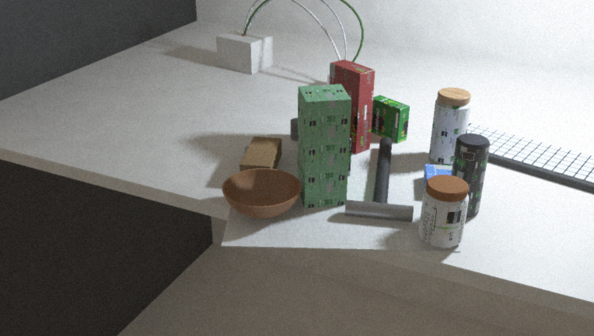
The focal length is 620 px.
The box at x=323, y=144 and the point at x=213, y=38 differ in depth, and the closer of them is the box at x=323, y=144.
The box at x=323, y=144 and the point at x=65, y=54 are 0.96 m apart.
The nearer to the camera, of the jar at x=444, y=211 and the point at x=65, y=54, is the jar at x=444, y=211.
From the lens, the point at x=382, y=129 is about 1.30 m away.
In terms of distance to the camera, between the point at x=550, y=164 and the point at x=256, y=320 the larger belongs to the point at x=256, y=320.
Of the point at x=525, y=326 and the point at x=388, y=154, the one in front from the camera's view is the point at x=388, y=154.
